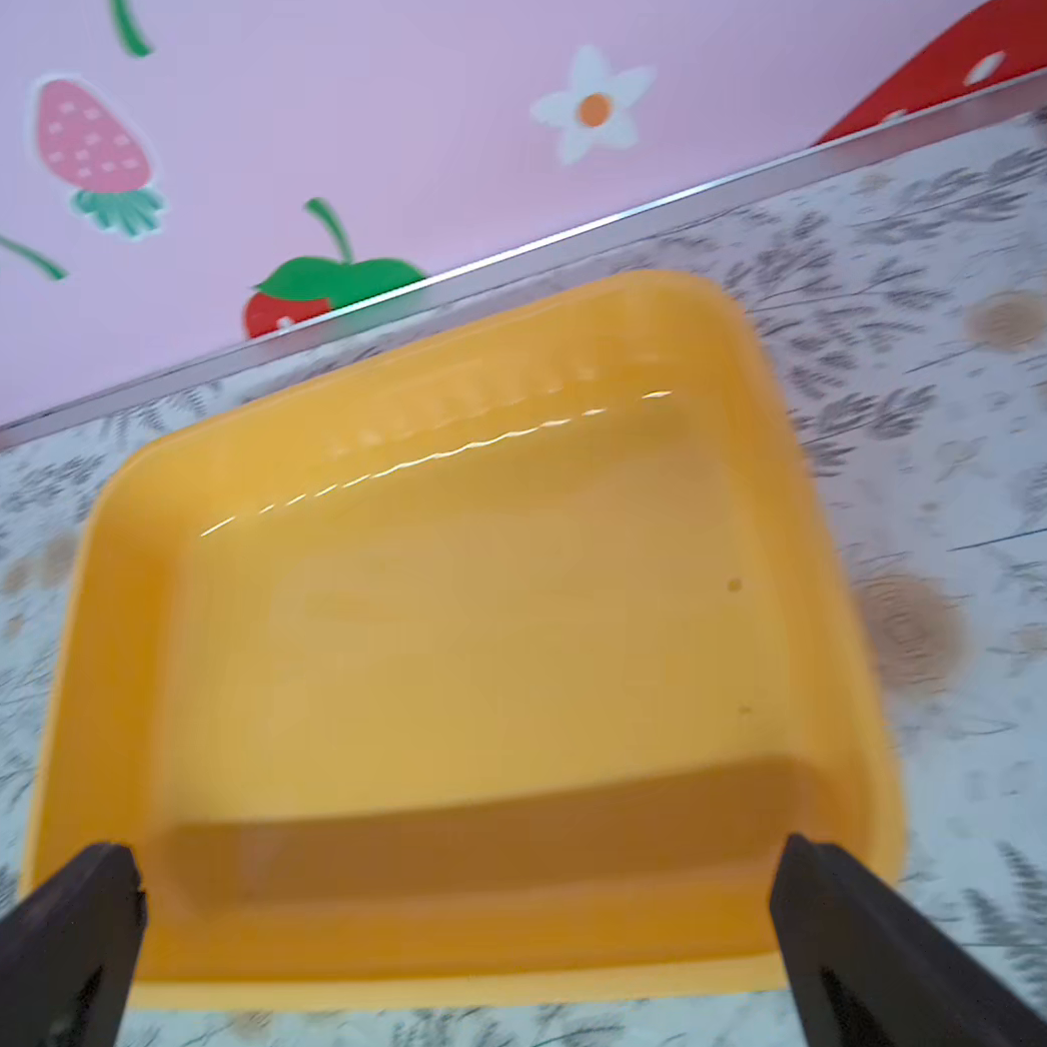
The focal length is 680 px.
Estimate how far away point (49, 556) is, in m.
0.49
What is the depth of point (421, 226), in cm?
43.6
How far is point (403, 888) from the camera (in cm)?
30.6
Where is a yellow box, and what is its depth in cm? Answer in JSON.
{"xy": [468, 695], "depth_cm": 32.7}
